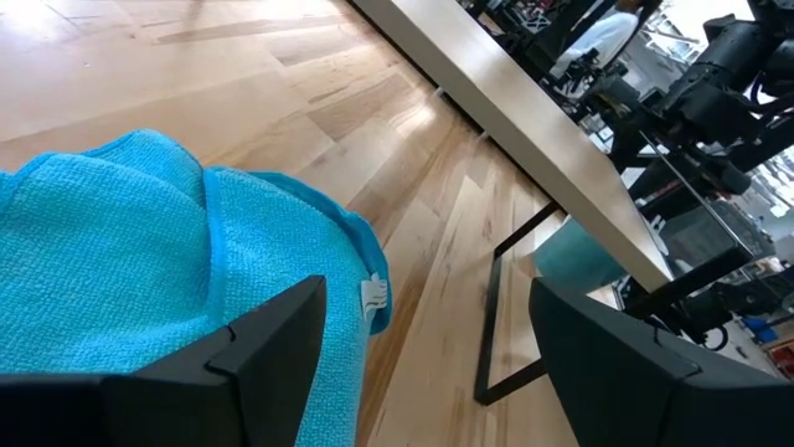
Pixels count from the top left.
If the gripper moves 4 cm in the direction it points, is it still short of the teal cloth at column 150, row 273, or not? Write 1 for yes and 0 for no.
1
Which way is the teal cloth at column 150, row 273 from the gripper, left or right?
left
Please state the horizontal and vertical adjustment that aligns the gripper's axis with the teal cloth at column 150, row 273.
left: 11.8 cm, down: 2.2 cm
